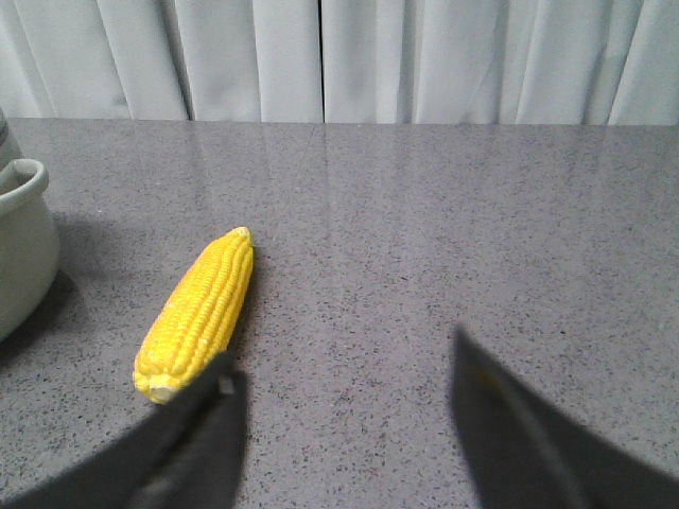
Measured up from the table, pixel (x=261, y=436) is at 0 millimetres.
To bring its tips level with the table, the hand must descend 181 millimetres.
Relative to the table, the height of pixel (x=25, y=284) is 45 millimetres.
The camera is 273 millimetres above the table.
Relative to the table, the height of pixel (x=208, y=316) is 43 millimetres.
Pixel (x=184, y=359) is 42 millimetres above the table.
